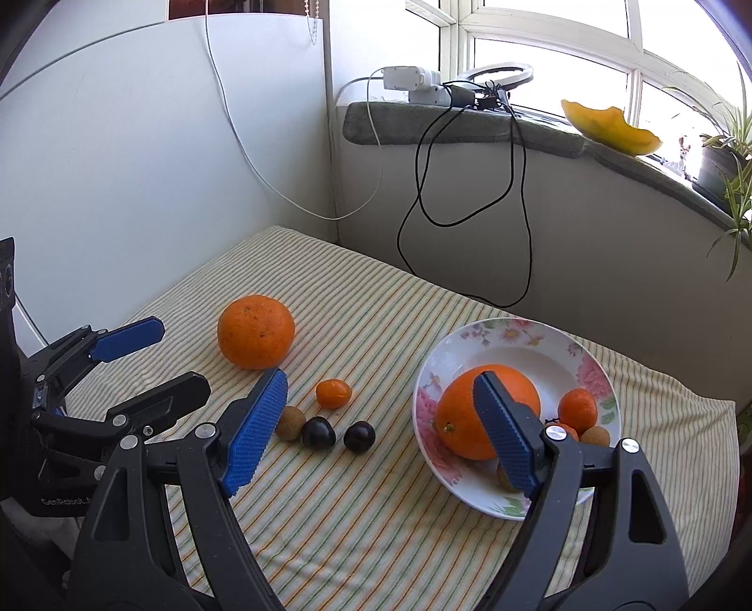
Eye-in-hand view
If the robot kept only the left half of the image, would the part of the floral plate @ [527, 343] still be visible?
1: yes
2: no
2
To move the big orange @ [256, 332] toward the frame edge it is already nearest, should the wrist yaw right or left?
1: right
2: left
1
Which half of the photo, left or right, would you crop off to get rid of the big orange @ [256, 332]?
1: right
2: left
2
